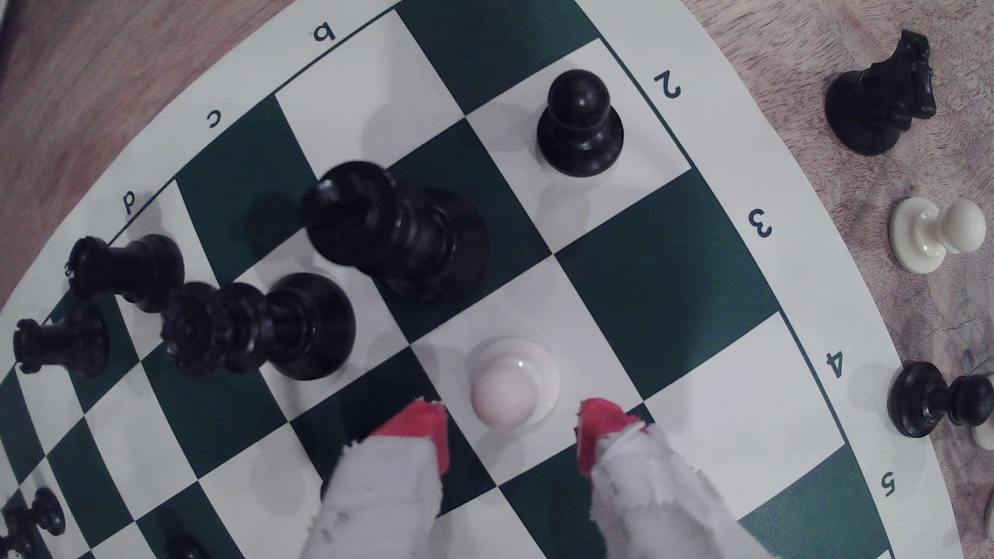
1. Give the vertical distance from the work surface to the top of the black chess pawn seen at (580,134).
~3.1 centimetres
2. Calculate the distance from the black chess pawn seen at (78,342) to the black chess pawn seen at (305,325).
~8.1 centimetres
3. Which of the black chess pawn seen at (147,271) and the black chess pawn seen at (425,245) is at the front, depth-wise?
The black chess pawn seen at (425,245)
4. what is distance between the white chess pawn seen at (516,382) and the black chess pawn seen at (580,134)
~5.0 centimetres
